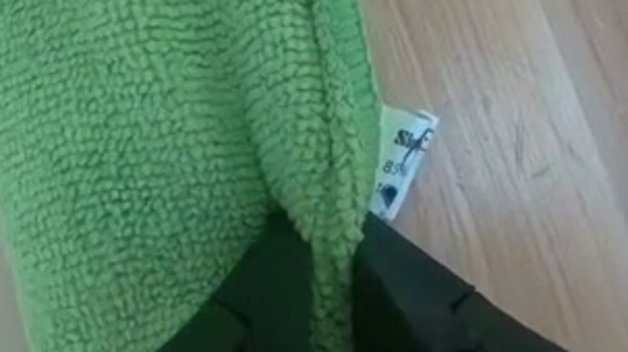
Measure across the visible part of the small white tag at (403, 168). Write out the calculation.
Physical span ≈ 1.8 cm
Opposite edges: (399, 209), (410, 110)
Span in the image = √((410 - 399)² + (209 - 110)²) = 100 px
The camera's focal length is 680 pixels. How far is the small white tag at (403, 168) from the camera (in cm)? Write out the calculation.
Depth = focal length · physical span / span in the image = 680 · 1.8 / 100 = 12.2 cm
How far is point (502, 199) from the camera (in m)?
0.118
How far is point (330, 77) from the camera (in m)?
0.103
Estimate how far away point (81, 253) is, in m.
0.108
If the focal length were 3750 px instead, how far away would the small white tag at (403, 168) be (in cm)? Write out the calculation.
Depth = focal length · physical span / span in the image = 3750 · 1.8 / 100 = 67.5 cm
